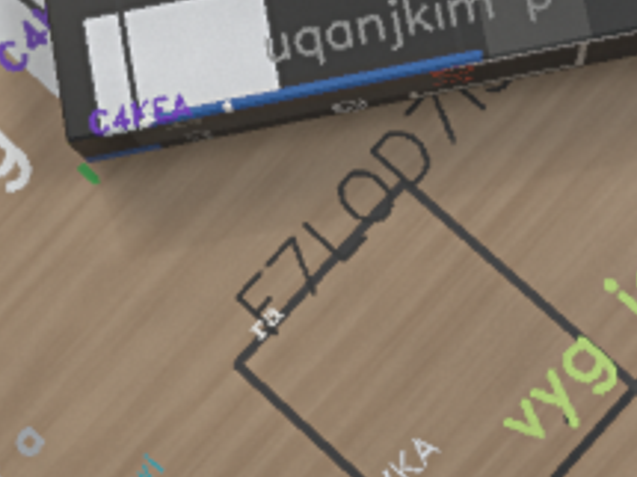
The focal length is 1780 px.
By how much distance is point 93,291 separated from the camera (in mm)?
399

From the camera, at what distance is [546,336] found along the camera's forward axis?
0.388 metres

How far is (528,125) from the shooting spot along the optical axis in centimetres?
39.6

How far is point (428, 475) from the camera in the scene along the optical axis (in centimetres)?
38.6
